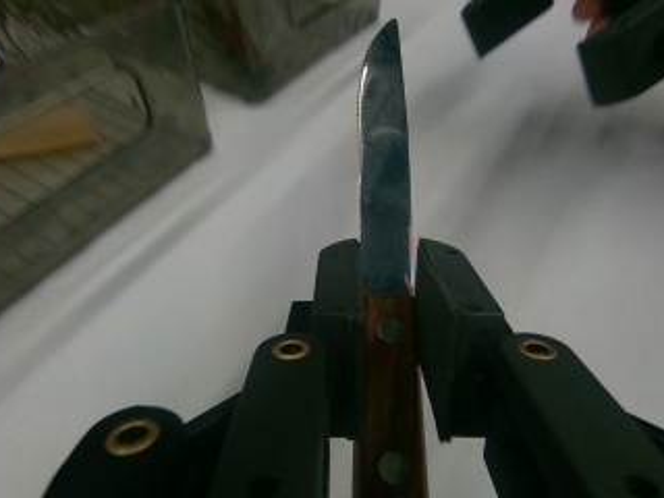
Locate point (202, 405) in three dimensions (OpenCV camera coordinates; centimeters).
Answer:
(-4.3, 5.2, 15.2)

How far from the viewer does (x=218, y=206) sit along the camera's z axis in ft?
0.696

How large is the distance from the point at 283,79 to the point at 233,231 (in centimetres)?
12.1

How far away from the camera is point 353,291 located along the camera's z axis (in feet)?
0.286

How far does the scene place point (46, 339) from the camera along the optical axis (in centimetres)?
16.7

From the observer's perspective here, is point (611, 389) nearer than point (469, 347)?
No

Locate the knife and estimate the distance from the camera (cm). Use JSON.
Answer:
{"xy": [384, 154], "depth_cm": 11.3}

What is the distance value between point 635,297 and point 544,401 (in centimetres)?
15.8

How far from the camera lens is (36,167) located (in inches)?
8.84

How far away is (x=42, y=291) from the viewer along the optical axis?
0.590 ft

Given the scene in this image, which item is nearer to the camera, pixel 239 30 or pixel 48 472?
pixel 48 472

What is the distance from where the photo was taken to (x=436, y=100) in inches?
10.71

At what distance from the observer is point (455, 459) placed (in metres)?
0.140

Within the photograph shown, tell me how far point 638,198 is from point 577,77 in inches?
4.51

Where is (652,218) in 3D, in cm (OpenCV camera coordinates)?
(15.4, -1.4, 21.0)

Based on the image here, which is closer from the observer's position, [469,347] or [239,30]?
[469,347]

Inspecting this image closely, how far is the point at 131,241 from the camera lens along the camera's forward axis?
197 mm

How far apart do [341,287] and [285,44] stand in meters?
0.220
